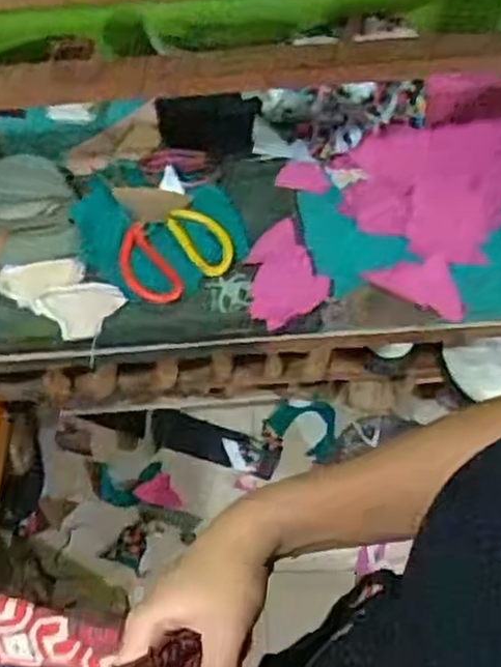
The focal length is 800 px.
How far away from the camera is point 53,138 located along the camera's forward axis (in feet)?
3.34

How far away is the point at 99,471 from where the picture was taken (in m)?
1.44

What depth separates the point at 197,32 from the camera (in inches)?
43.79

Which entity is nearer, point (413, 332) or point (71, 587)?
point (413, 332)

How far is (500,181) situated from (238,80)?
417mm

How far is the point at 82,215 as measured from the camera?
904 mm

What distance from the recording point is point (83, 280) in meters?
0.88

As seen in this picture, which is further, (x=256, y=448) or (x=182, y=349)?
(x=256, y=448)

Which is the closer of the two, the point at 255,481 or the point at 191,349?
the point at 191,349

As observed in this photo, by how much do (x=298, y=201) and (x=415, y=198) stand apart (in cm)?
14.8

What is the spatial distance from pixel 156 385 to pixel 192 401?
200 millimetres

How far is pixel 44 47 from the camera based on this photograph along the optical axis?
3.656 ft

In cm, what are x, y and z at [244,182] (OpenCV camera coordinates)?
(-0.8, -18.3, 96.7)

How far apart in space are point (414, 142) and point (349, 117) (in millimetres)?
89

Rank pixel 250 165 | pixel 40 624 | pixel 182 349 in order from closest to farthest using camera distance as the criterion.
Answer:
1. pixel 40 624
2. pixel 182 349
3. pixel 250 165

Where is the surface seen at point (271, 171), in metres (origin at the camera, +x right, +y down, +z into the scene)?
(0.025, -0.200, 0.989)

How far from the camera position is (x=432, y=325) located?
90.6 centimetres

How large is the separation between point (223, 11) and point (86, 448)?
79.9 centimetres

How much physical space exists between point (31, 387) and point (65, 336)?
22.2 centimetres

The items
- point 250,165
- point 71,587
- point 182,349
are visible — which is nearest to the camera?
point 182,349

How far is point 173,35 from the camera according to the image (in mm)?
1106

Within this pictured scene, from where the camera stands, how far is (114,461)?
56.84 inches

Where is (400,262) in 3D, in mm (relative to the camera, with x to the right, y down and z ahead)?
(173, -83, 942)
